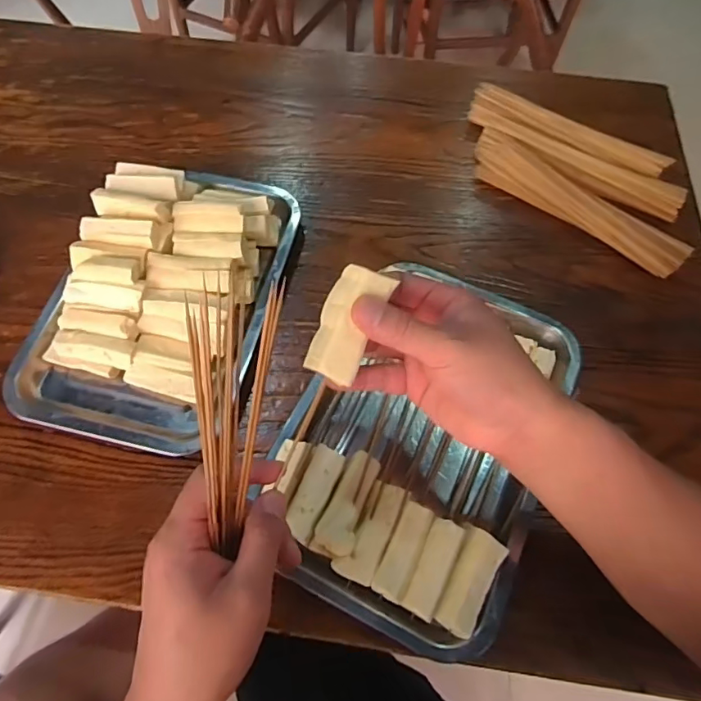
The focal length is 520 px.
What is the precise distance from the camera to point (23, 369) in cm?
47.2

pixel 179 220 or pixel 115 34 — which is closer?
pixel 179 220

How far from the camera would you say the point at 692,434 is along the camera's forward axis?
47.6 cm

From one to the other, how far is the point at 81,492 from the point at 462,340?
0.345 metres

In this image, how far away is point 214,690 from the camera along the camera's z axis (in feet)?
0.892

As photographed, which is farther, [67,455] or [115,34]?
[115,34]

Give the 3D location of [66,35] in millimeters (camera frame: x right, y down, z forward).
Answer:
(-396, -440, 700)

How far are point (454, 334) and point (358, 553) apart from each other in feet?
0.637

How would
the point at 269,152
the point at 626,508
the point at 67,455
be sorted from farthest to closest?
the point at 269,152 > the point at 67,455 > the point at 626,508

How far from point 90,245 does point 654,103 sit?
719 mm

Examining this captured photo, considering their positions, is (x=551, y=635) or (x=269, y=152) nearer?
(x=551, y=635)

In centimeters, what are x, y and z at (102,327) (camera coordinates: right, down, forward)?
(-22.7, -2.2, 47.0)

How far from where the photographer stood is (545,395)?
0.989ft

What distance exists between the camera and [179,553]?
0.287 m

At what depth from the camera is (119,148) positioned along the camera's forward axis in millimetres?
619

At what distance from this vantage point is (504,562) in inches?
15.71

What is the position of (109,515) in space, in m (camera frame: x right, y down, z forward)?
(-0.200, 0.137, 0.433)

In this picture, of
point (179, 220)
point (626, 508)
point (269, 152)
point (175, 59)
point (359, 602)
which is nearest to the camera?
point (626, 508)

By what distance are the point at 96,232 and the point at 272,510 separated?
34.1cm

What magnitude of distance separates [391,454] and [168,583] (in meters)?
0.223

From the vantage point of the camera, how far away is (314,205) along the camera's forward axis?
0.596 m

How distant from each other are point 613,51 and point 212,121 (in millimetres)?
2259

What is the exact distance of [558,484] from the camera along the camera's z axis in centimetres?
32.3
